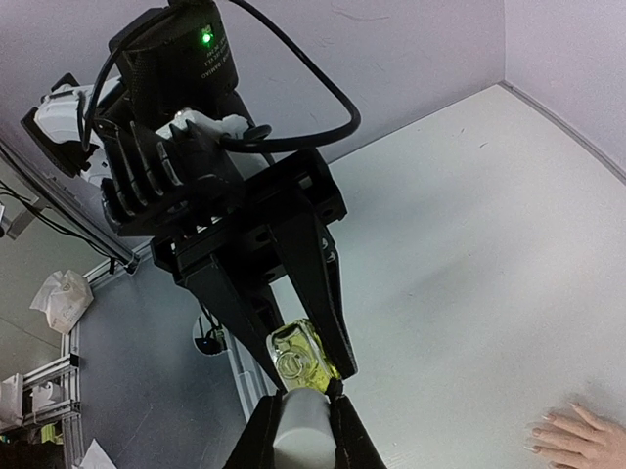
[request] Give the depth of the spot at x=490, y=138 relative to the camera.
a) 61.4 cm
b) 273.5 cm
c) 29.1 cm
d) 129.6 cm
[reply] a) 61.4 cm
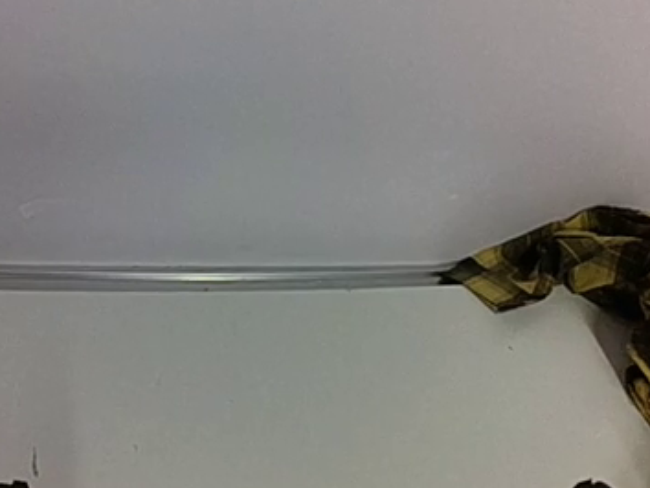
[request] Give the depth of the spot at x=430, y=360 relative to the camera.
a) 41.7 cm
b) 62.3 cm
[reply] b) 62.3 cm
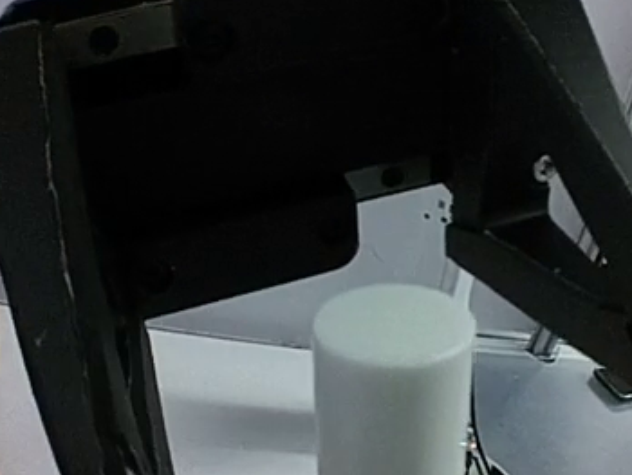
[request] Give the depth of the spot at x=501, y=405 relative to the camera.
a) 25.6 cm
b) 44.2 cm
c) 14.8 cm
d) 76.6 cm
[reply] d) 76.6 cm
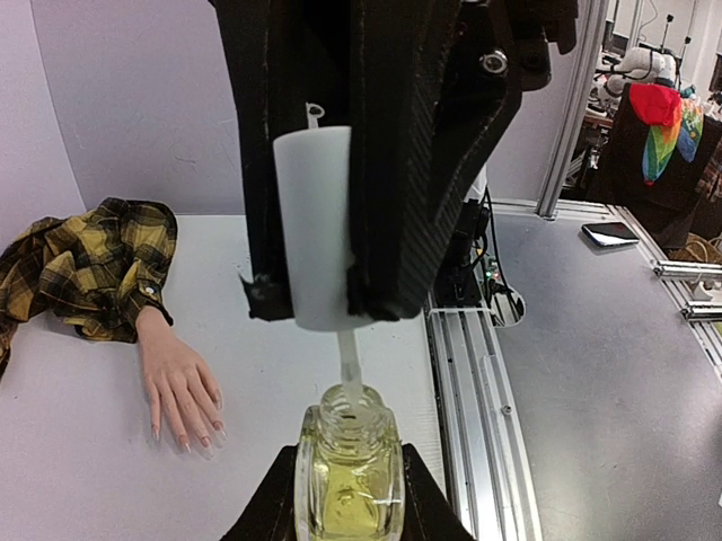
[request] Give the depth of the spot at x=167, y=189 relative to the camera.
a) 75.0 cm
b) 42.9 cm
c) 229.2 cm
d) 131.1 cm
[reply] a) 75.0 cm
